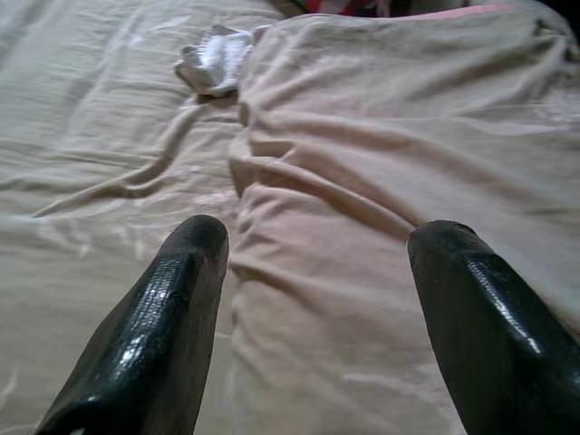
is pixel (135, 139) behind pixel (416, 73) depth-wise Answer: yes
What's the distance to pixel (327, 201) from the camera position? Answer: It's roughly 0.293m from the lens.
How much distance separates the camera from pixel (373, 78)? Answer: Around 0.390m.
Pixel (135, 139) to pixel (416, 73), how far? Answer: They're about 0.352m apart.
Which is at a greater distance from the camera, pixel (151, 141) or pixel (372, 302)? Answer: Pixel (151, 141) is the farther one.
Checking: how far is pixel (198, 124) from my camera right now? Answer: About 0.500m.
